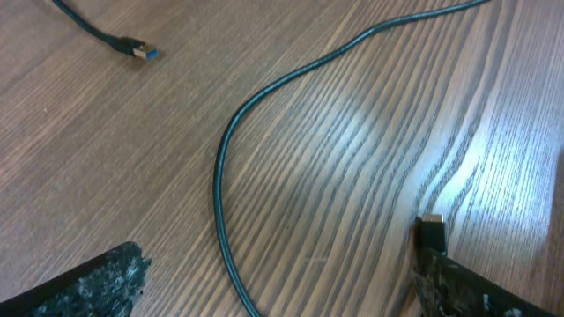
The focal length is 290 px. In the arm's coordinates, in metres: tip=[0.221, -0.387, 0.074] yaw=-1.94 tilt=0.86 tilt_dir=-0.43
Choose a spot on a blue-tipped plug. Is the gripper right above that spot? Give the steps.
Blue-tipped plug: at (144, 52)
Where the gripper would land: (269, 269)
Offset right in the picture ~ -0.096 m
Offset up in the picture ~ 0.145 m
Picture right, in the arm's axes = (cos(yaw), sin(yaw)) = (cos(-1.94), sin(-1.94)) = (-0.361, -0.933)
Picture up, in the arm's axes = (-sin(yaw), cos(yaw)) = (0.933, -0.361)
Move = offset right * picture right + offset up * picture up = -0.096 * (-0.361, -0.933) + 0.145 * (0.933, -0.361) = (0.170, 0.037) m
Target = tip + move = (0.221, -0.387) + (0.170, 0.037) = (0.391, -0.350) m
Distance to move = sqrt(0.170**2 + 0.037**2) = 0.174 m
Lined up (within 0.02 m)? 0.174 >= 0.02, so no
